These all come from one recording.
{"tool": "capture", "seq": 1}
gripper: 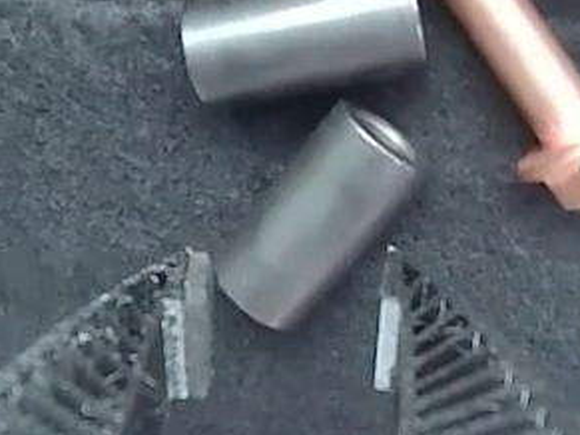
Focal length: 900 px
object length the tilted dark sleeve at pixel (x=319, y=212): 39 mm
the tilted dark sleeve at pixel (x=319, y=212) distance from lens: 141 mm
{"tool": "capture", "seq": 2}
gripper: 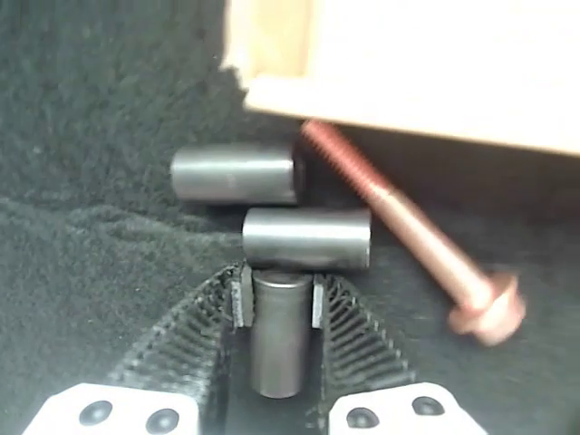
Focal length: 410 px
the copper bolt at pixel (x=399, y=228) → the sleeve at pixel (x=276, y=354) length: 51 mm
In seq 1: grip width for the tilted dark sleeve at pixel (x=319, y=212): 18 mm
